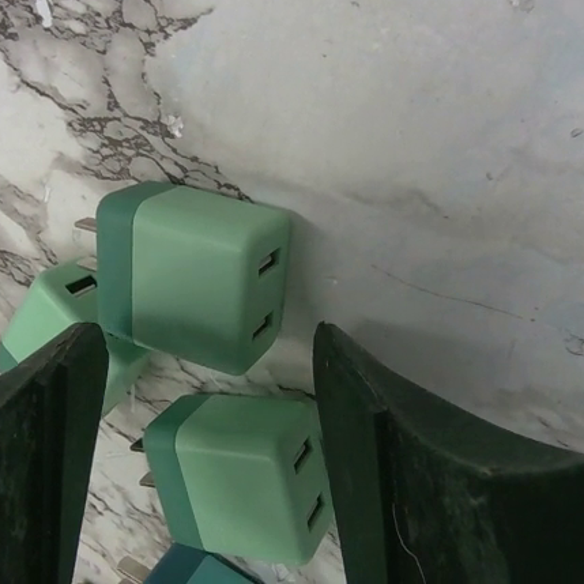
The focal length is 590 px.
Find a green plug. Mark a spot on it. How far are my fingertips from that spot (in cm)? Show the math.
Where the fingertips would meet: at (207, 335), depth: about 14.9 cm
Green plug: at (189, 244), depth: about 14.0 cm
Forward = object depth - fingertip depth = 14.0 - 14.9 = -0.9 cm
Right of the fingertips: about -0.4 cm
Down from the fingertips: about -2.3 cm
Straight-line distance = sqrt(forward^2 + right^2 + down^2) = sqrt((-0.9)^2 + (-0.4)^2 + (-2.3)^2) = 2.5 cm
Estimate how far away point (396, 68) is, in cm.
13.0
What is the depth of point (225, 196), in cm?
16.2
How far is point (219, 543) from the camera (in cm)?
16.7
